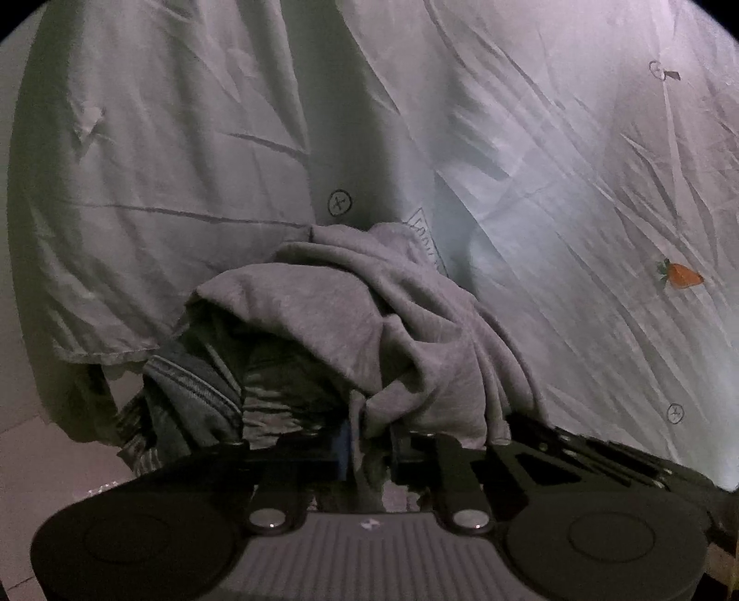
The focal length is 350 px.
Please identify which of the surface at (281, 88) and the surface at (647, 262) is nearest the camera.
The surface at (281, 88).
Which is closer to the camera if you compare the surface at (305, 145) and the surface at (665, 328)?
The surface at (305, 145).
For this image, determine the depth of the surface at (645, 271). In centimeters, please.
Roughly 28.9 cm.
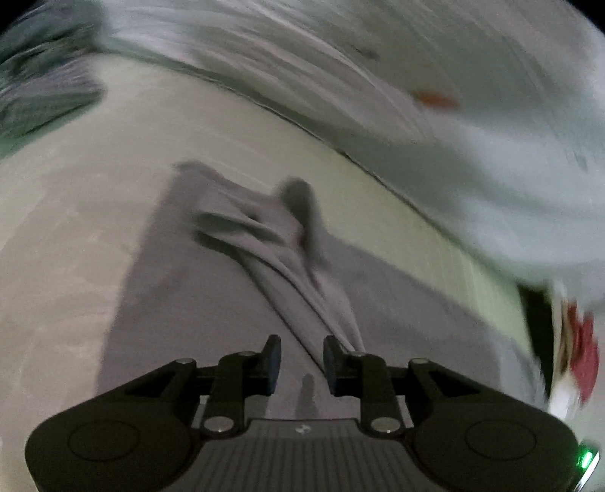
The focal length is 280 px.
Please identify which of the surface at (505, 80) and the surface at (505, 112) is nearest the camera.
The surface at (505, 80).
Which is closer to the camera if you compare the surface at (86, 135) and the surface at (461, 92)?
The surface at (86, 135).
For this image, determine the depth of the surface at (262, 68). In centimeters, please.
Roughly 31.4 cm.
